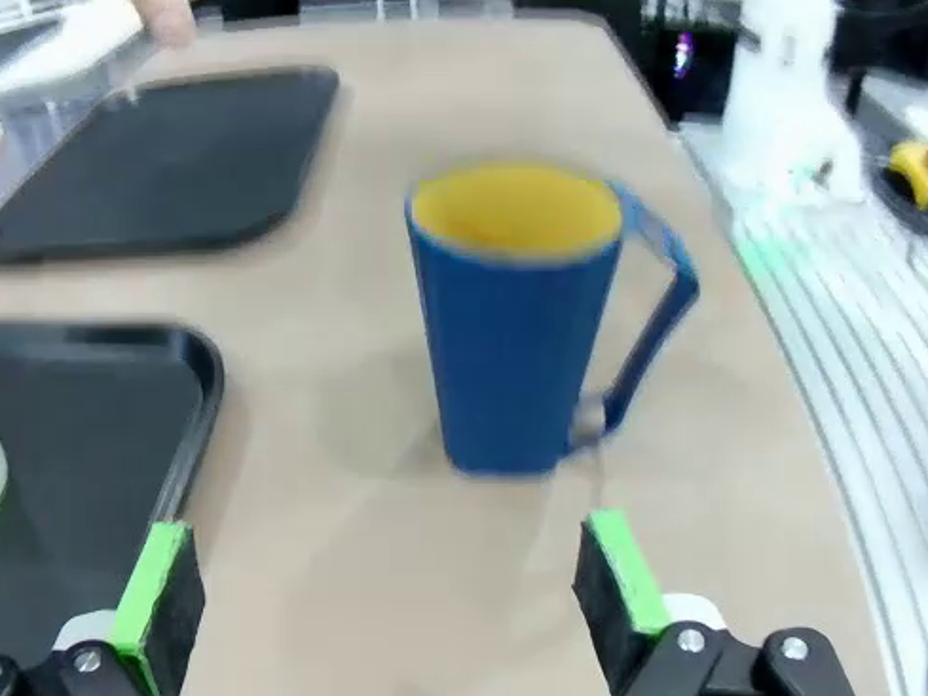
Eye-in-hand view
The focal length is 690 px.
The dark blue mug located at (517, 402) less wide than 8.4 in? Answer in JSON.
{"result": true}
checking depth order, the dark blue mug located at (517, 402) or the matte black plastic tray located at (99, 408) nearer the camera? Answer in JSON.
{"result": "dark blue mug"}
